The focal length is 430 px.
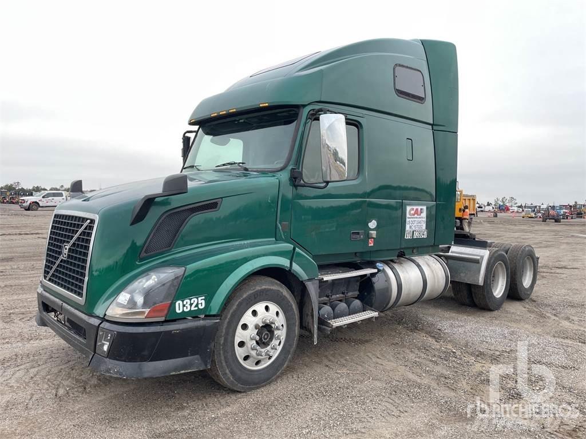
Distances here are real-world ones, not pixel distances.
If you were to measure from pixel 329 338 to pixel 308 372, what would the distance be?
1.16m

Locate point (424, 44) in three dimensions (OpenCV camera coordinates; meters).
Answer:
(1.91, -2.54, 6.21)

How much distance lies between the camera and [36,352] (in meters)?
4.90

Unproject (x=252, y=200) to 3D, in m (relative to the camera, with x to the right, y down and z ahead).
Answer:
(-0.39, -0.19, 4.18)

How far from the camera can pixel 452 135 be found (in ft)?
21.2

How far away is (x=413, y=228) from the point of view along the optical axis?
19.5ft

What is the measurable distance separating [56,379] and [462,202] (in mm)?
10510

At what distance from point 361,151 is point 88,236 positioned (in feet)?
10.3

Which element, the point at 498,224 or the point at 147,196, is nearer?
the point at 147,196

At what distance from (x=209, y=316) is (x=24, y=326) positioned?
369 centimetres

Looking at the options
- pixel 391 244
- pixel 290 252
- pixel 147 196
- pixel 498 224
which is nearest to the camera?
pixel 147 196

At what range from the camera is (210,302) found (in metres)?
3.71

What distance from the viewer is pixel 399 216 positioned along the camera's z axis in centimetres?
566

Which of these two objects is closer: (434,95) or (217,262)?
(217,262)

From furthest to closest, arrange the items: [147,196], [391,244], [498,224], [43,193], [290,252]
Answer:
1. [43,193]
2. [498,224]
3. [391,244]
4. [290,252]
5. [147,196]

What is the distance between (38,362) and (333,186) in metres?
3.74

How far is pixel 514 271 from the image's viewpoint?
25.9ft

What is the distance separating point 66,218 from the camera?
418cm

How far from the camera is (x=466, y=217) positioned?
39.4ft

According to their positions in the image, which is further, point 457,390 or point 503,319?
point 503,319

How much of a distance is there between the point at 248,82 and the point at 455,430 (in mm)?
4339

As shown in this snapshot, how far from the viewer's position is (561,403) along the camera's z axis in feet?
12.9

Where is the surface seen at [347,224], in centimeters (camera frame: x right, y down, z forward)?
(64, 6, 502)
